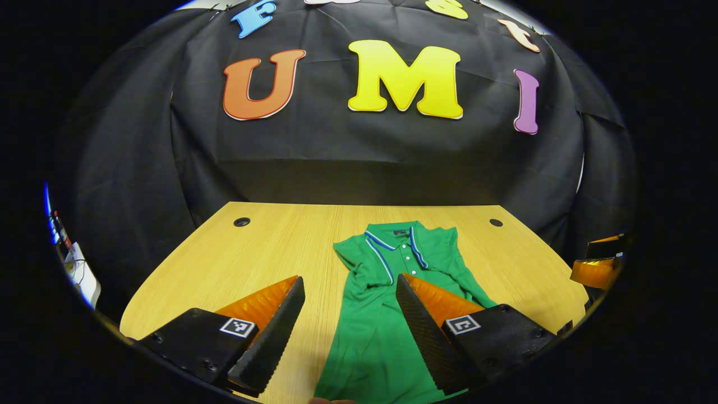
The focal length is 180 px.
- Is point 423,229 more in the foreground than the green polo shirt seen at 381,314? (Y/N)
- N
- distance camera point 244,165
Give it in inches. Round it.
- about 19 inches
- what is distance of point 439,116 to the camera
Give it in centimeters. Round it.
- about 40 centimeters
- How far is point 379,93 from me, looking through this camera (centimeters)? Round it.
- about 38 centimeters
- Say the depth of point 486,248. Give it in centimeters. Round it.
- about 37 centimeters
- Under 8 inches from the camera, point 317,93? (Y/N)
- N
